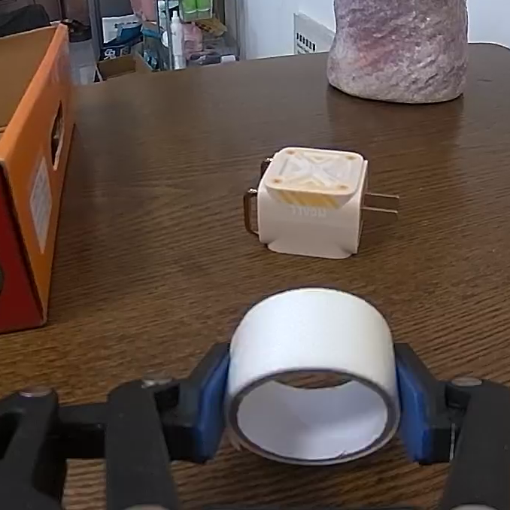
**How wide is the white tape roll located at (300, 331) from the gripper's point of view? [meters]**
Around 0.036 m, I'd say.

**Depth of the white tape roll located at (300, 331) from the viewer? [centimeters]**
Maybe 11.9 cm.

